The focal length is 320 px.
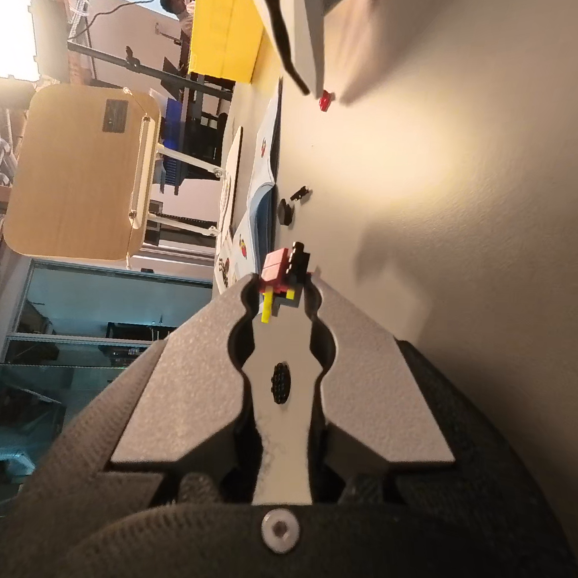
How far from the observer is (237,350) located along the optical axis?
3.81 inches

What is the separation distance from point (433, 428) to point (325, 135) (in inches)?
8.74

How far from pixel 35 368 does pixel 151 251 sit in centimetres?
202.8

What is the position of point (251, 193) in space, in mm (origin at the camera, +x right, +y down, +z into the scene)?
(-50, -122, 429)

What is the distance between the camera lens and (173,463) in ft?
0.200

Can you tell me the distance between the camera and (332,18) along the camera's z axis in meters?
0.260

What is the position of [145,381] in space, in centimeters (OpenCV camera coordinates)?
(-3.6, 2.3, 7.9)

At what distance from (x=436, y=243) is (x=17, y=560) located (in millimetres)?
138

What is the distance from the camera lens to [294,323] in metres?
0.247

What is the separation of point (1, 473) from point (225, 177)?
6051 mm

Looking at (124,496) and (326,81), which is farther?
(326,81)

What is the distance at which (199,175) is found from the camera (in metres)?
3.214

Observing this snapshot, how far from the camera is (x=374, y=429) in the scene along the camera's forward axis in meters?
0.068

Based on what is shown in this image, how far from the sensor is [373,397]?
0.076 meters

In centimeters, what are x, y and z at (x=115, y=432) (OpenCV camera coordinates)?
(-3.7, 3.1, 6.6)

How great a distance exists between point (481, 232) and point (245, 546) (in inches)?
4.25

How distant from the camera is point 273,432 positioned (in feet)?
0.831

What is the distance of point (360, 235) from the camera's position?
0.175 m

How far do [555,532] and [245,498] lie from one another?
0.907 feet
